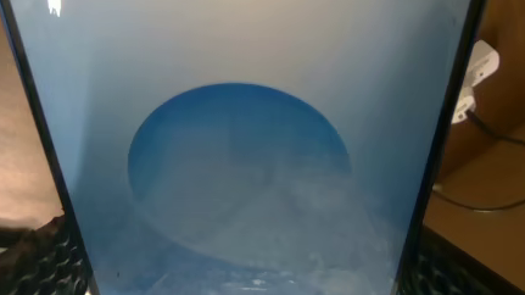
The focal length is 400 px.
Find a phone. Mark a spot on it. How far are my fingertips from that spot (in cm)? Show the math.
Where the fingertips would meet: at (246, 241), depth ≈ 9.5 cm
Phone: at (243, 33), depth ≈ 6.2 cm
Ahead = object depth - fingertip depth = 6.2 - 9.5 = -3.3 cm
Right of the fingertips ≈ 0.0 cm
Down from the fingertips ≈ -4.4 cm
Straight-line distance = √(ahead² + right² + down²) = √((-3.3)² + 0.0² + (-4.4)²) = 5.5 cm
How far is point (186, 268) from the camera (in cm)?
8.7
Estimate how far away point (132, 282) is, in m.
0.09
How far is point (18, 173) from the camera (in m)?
0.38
